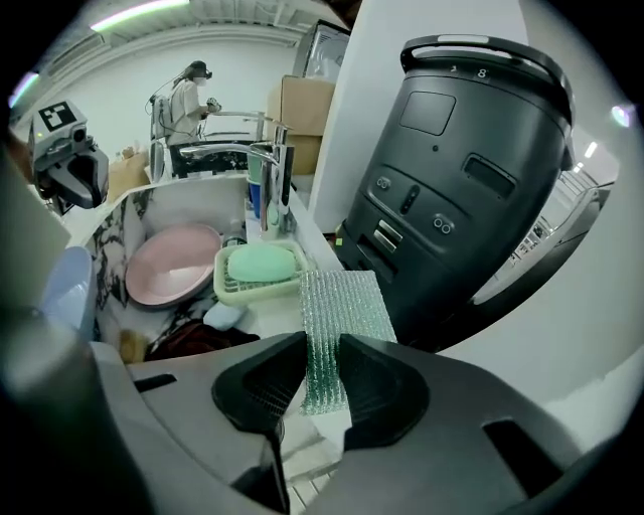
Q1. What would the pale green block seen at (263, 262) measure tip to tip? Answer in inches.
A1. Around 3.5 in.

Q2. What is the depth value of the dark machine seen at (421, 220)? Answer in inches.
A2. Around 14.3 in.

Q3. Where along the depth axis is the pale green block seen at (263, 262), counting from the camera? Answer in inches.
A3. Around 7.4 in.

